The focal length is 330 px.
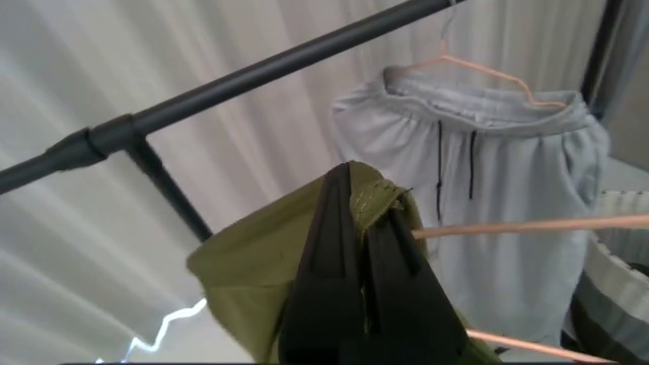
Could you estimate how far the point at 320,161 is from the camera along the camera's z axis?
52.04 inches

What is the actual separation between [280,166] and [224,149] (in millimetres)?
221

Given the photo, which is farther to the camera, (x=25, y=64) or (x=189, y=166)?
(x=189, y=166)

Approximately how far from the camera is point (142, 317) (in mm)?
1400

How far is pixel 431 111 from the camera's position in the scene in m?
0.488

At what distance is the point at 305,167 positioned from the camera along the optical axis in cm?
131.2

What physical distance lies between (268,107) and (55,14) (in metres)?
0.574

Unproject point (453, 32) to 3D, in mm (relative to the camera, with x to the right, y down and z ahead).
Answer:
(458, -518, 1125)

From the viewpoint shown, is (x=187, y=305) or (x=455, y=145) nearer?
(x=455, y=145)

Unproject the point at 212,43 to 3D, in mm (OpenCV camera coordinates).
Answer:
(-301, -395, 922)

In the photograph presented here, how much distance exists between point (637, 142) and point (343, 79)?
1.385 m

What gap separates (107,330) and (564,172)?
160.9 centimetres

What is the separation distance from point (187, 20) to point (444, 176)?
0.767m

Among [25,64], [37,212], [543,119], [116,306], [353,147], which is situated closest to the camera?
[543,119]

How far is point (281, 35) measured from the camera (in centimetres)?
98.2

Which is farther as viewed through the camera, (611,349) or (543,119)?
(611,349)

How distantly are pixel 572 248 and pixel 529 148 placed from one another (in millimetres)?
182

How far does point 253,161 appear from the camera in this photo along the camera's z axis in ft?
3.957

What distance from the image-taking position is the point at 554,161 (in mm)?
422

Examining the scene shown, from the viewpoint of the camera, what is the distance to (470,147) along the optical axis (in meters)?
0.493

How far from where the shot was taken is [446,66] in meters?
1.219

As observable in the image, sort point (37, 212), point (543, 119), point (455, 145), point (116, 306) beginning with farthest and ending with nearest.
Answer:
point (116, 306) → point (37, 212) → point (455, 145) → point (543, 119)

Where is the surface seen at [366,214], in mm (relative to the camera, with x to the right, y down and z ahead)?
(13, 9, 93)
